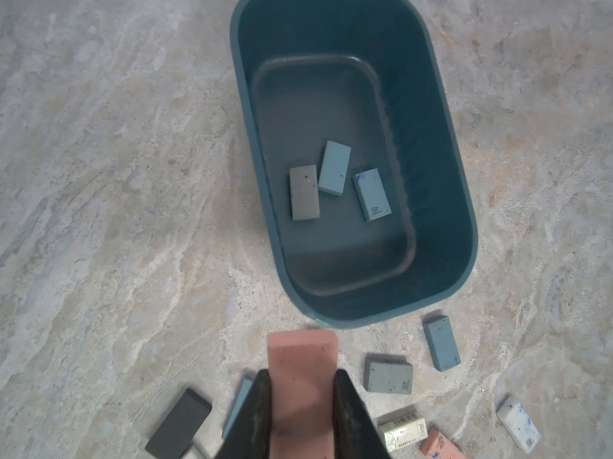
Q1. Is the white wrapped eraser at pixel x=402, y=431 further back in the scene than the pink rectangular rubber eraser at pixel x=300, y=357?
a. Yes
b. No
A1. a

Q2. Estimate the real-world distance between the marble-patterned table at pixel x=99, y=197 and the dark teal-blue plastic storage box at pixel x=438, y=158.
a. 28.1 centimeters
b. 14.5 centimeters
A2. a

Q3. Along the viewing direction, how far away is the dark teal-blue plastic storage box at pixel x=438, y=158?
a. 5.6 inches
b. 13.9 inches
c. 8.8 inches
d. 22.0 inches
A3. c

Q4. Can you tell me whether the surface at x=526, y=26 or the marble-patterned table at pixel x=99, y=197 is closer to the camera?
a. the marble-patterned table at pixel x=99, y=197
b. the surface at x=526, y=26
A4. a

